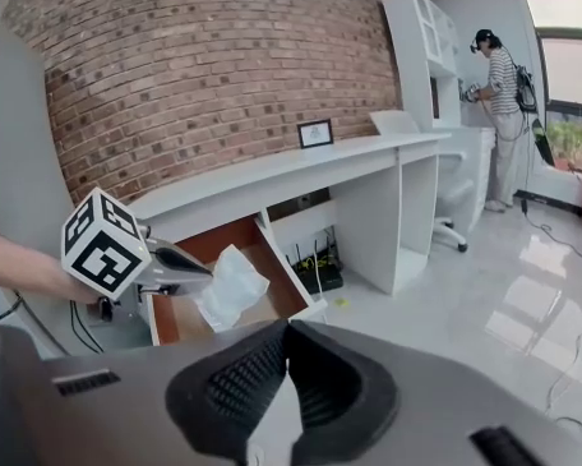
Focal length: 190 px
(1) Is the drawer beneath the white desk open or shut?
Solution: Open
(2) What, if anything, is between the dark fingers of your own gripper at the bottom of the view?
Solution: Nothing is clearly held
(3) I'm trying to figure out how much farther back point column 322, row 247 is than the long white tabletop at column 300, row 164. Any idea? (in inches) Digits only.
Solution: 33.0
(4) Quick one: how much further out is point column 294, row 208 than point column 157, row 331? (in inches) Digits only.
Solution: 29.1
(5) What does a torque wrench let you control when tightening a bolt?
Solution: How much torque is applied
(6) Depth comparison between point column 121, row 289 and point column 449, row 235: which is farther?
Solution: point column 449, row 235
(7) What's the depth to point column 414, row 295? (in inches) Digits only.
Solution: 34.7
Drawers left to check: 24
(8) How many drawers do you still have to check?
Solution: I still have 24 drawers to check.
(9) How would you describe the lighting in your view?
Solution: Bright, with daylight reflections
